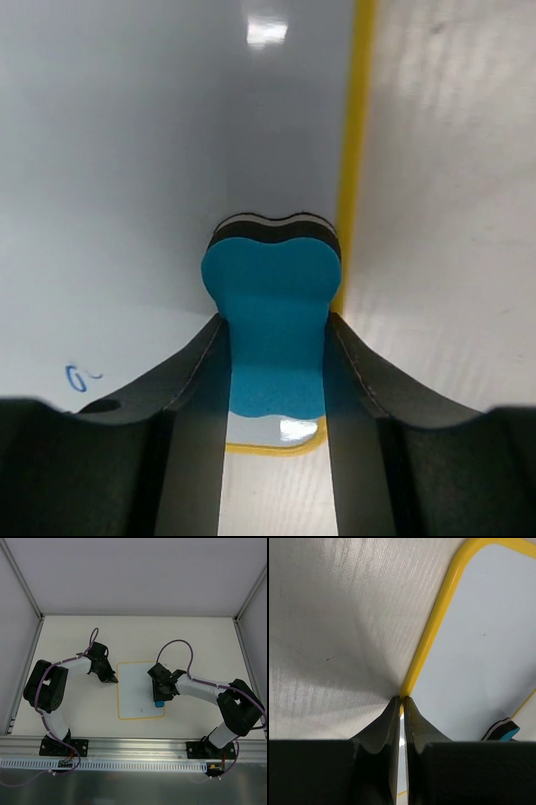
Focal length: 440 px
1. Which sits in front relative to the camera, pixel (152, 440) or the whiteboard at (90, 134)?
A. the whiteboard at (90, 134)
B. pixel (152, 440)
B
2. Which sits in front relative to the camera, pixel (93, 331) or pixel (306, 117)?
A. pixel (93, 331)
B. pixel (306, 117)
B
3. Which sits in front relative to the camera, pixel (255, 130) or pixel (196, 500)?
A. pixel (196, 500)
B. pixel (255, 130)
A
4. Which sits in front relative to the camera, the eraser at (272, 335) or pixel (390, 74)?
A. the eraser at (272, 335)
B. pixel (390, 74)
B
